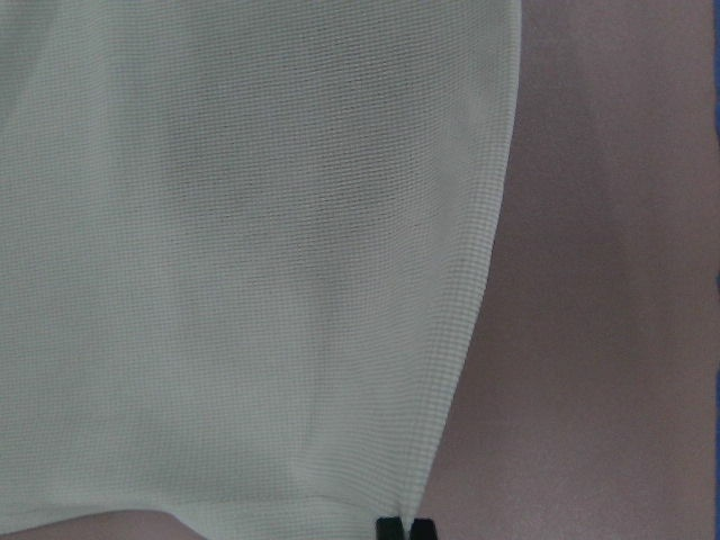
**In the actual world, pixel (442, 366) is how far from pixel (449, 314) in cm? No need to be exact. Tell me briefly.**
I'd say 2 cm.

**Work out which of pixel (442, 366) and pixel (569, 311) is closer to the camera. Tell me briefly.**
Pixel (442, 366) is closer to the camera.

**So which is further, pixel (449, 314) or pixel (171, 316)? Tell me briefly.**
That's pixel (171, 316).

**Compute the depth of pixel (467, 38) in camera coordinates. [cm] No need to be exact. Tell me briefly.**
Depth: 22 cm.

